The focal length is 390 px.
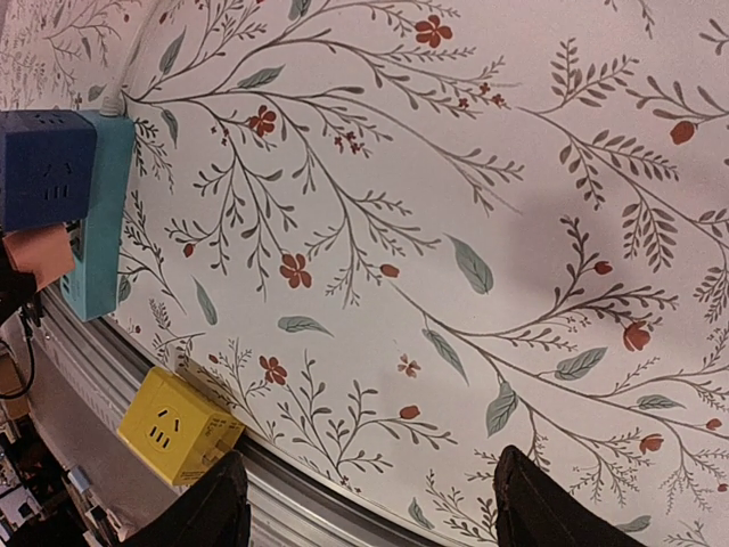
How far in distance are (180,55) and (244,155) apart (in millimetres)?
82

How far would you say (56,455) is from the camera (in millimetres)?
588

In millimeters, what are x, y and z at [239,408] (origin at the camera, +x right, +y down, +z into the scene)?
(-81, 88, 231)

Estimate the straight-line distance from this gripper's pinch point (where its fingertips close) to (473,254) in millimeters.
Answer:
90

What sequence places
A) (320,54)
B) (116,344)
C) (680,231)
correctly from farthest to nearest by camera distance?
(116,344)
(320,54)
(680,231)

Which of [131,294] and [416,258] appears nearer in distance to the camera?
[416,258]

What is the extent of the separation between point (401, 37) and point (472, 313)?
11.6 centimetres

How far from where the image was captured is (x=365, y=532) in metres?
0.224

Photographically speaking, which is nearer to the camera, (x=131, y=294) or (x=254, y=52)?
(x=254, y=52)

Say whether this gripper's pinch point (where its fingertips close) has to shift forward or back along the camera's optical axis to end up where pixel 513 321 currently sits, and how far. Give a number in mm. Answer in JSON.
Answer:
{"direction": "forward", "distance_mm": 54}

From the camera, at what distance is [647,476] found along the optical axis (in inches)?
5.27

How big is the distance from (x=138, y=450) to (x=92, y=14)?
33.4 centimetres

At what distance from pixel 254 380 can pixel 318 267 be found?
3.48 inches

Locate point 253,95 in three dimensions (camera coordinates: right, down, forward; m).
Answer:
(-0.055, -0.085, 0.170)

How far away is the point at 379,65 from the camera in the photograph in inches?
5.61

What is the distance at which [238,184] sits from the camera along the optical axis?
0.186 metres

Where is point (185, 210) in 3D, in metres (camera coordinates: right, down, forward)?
(-0.105, -0.035, 0.208)

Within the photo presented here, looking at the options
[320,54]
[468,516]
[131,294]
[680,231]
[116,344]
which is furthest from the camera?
[116,344]

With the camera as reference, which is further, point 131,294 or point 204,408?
point 131,294

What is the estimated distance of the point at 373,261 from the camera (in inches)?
6.54

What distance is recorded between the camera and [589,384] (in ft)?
0.455

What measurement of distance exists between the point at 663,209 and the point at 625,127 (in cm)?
3.3

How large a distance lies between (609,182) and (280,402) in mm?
198

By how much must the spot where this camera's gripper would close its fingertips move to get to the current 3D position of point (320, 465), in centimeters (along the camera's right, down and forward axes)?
(-2.9, 6.5, 12.1)

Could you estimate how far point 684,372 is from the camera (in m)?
0.119

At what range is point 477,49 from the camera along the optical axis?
12.6cm

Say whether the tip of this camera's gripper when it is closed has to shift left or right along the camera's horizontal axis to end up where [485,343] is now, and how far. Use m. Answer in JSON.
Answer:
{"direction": "right", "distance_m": 0.048}
